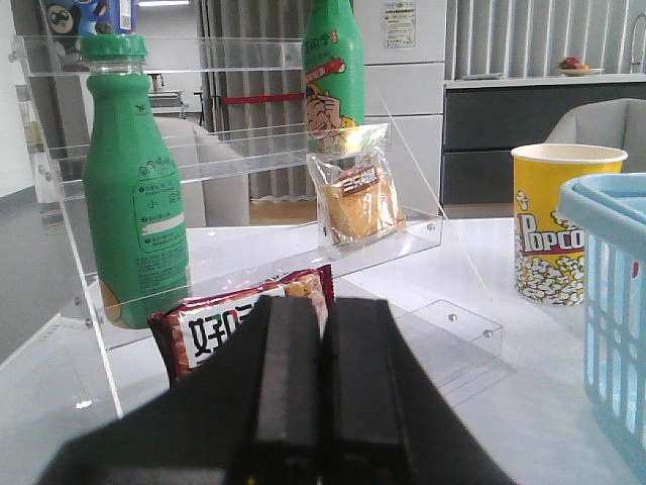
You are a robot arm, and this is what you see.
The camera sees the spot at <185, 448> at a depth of 2.5 in.
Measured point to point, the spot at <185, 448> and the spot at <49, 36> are 17.8 in apart.
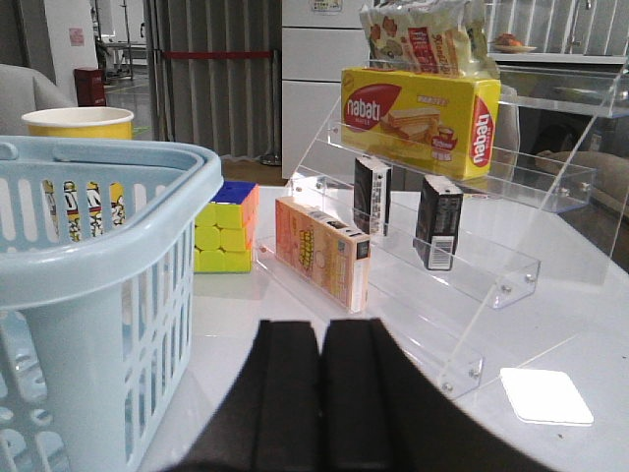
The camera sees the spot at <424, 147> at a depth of 19.2 in.
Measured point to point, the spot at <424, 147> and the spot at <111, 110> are 15.4 in apart.
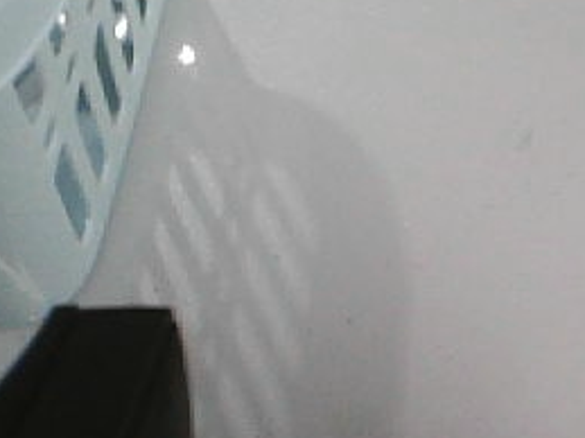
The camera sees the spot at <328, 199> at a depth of 14.8 in.
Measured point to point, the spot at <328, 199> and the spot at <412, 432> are 3.2 in apart.
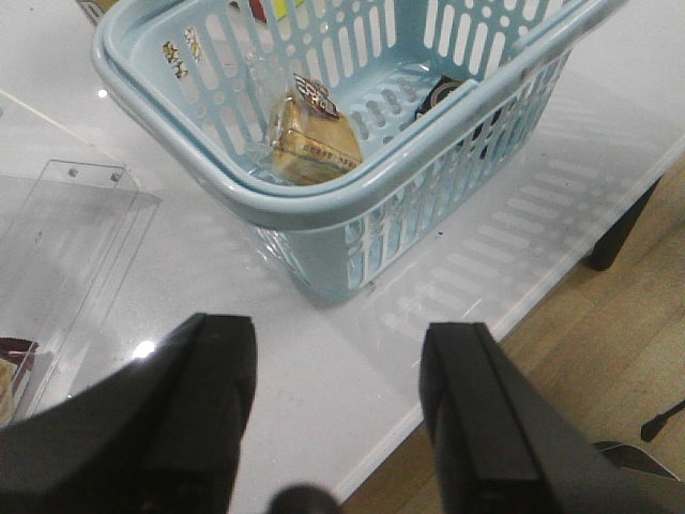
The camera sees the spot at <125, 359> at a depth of 16.0 in.
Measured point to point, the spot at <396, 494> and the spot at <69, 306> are 32.8 in apart.
